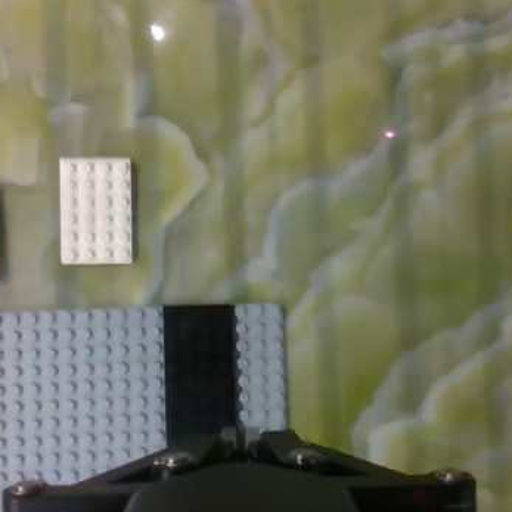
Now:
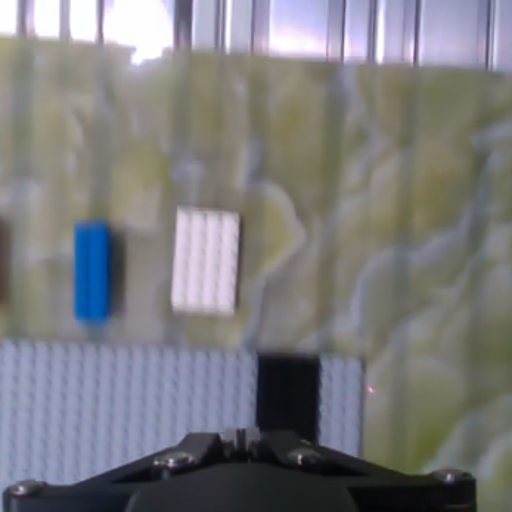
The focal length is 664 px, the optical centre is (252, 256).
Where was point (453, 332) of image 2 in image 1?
[381, 268]
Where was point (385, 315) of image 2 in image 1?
[303, 254]
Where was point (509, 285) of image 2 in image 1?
[438, 210]
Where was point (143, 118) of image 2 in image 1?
[13, 59]
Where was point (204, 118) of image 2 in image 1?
[81, 53]
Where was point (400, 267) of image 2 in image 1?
[315, 201]
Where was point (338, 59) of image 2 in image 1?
out of view
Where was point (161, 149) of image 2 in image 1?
[36, 91]
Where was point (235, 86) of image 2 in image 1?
[112, 14]
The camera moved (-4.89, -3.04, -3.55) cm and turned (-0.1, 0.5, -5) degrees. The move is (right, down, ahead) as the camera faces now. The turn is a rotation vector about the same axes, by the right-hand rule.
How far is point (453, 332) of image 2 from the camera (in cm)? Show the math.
In image 1: (381, 268)
Lens distortion: small
Without the rotation = (381, 268) rotated by (0.1, -0.5, 5) degrees = (374, 278)
Disparity in x = 374 - 453 = -79 px
Pixels from centre = 374 - 252 = 122 px
Depth = (focal length * move right - pixels from centre * move ahead) / disparity = (664 * (-4.89) - 122 * (-3.55)) / (-79) = (-3246.96 - (-433.1)) / (-79) = -2813.86 / (-79) = 35.6 cm
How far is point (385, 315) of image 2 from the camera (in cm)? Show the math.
In image 1: (303, 254)
Lens distortion: small
Without the rotation = (303, 254) rotated by (0.1, -0.5, 5) degrees = (297, 257)
Disparity in x = 297 - 385 = -88 px
Pixels from centre = 297 - 252 = 45 px
Depth = (focal length * move right - pixels from centre * move ahead) / disparity = (664 * (-4.89) - 45 * (-3.55)) / (-88) = (-3246.96 - (-159.75)) / (-88) = -3087.21 / (-88) = 35.1 cm
